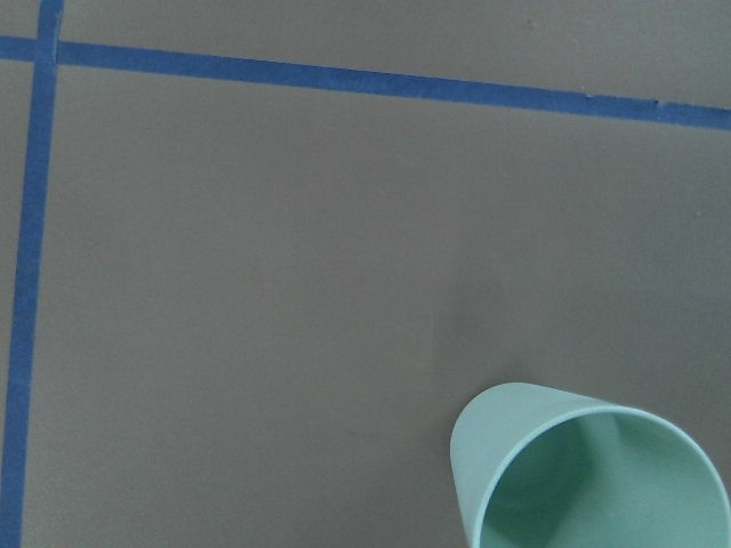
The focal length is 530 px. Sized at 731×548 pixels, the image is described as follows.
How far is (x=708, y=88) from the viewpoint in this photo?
235mm

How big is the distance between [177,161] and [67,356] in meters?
0.10

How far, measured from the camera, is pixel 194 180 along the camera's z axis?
22.8cm

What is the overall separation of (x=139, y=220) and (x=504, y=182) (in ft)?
0.52

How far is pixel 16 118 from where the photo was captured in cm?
22.5

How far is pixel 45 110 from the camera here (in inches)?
8.86

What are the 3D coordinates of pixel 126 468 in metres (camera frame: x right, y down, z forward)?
(-0.103, 0.083, 0.229)

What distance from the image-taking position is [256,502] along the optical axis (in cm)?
23.1

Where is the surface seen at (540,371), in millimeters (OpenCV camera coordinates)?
(78, 42, 235)

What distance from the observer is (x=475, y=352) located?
23.4 centimetres

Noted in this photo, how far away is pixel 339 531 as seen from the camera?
233mm

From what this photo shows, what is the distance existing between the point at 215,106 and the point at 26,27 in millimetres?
86

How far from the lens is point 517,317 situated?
0.23 meters

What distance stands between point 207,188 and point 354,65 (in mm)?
83

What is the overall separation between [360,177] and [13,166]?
14.8 centimetres

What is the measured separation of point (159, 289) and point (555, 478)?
0.616 feet

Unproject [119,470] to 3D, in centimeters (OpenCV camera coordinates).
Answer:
(-10.6, 8.4, 22.9)

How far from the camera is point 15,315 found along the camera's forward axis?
0.23 m
